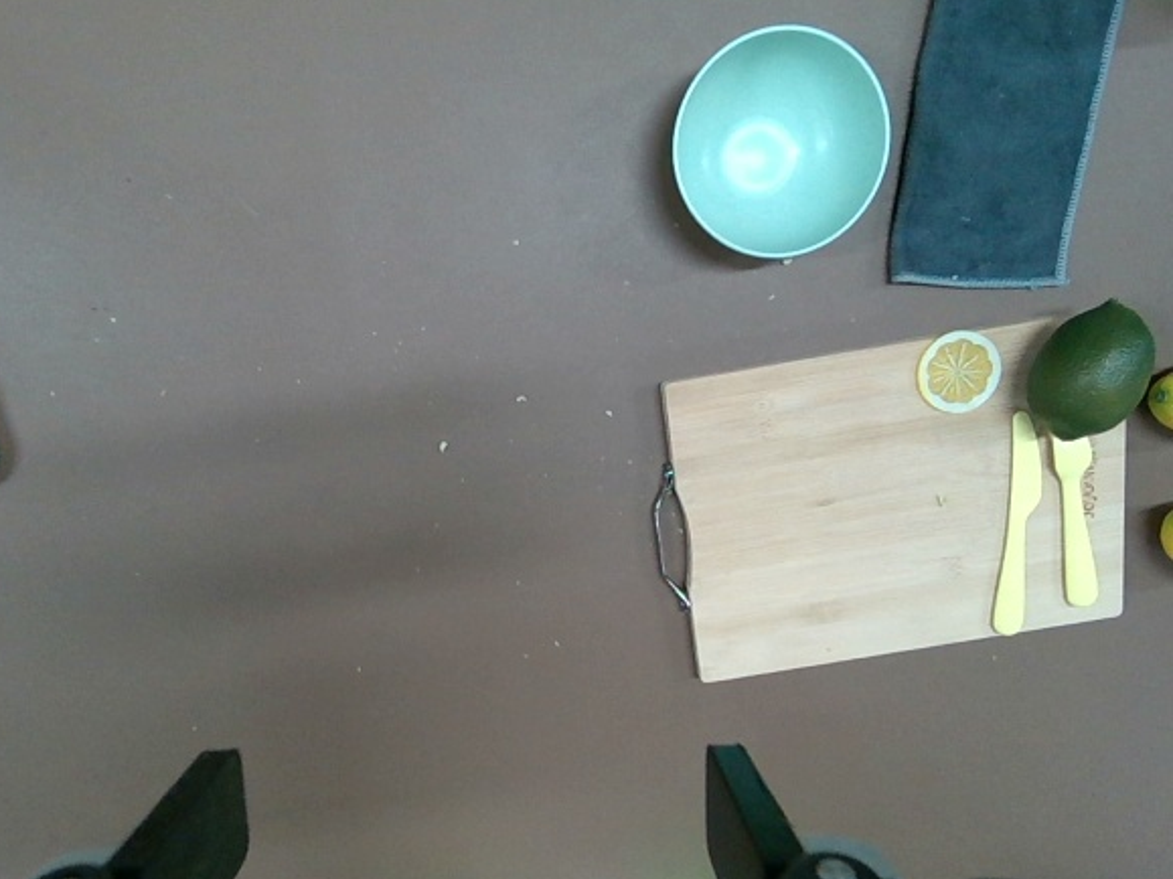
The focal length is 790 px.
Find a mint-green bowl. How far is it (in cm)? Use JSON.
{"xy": [783, 118], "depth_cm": 51.1}
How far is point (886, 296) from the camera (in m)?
0.551
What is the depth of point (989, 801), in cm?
64.8
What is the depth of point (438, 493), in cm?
58.3
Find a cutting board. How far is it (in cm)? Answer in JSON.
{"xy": [845, 503], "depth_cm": 57.3}
